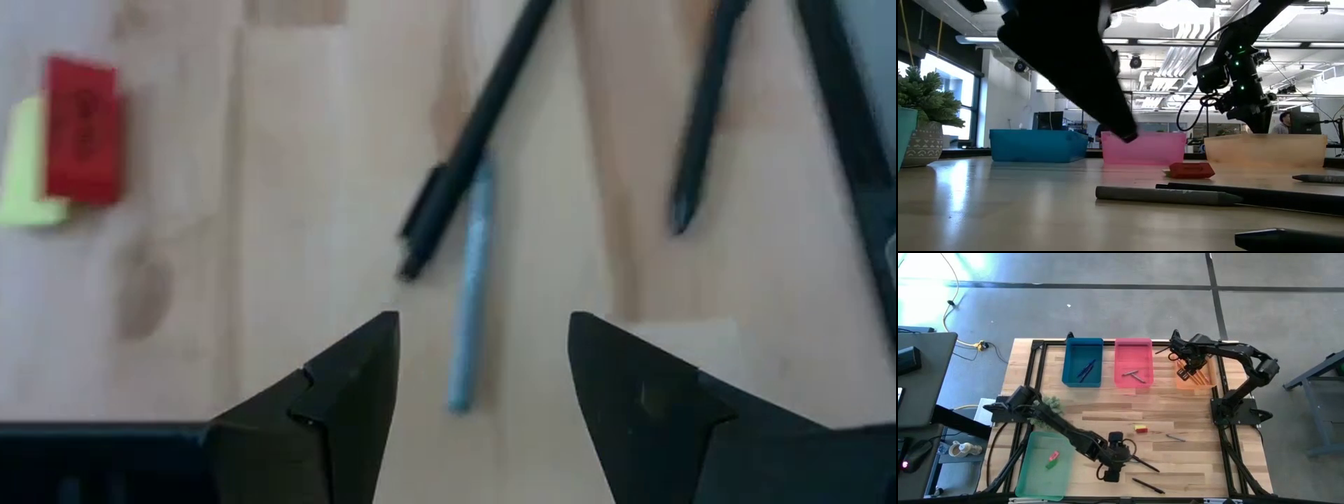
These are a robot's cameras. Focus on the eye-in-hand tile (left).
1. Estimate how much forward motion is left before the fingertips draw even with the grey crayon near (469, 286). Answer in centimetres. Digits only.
4.3
